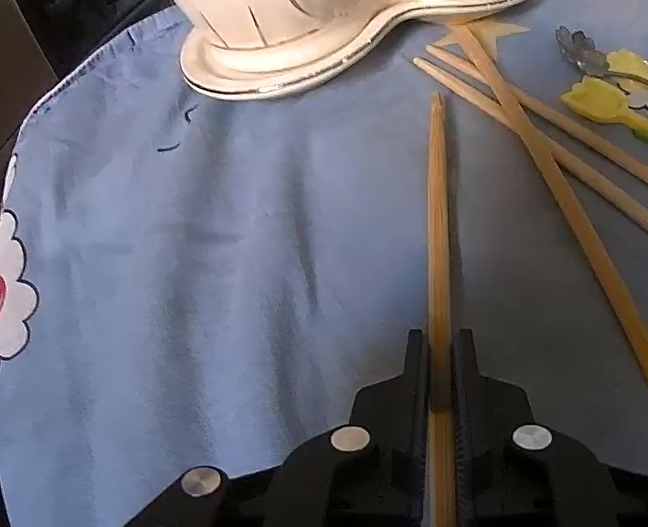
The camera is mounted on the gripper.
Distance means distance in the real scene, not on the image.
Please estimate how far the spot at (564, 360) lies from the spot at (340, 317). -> 0.066 metres
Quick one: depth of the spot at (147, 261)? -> 0.165 metres
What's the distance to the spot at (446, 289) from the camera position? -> 0.135 metres
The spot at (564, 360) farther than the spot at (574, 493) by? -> 0.060 metres
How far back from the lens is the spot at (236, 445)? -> 0.127 metres
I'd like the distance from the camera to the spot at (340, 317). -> 0.142 metres
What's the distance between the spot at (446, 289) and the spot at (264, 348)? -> 0.056 metres
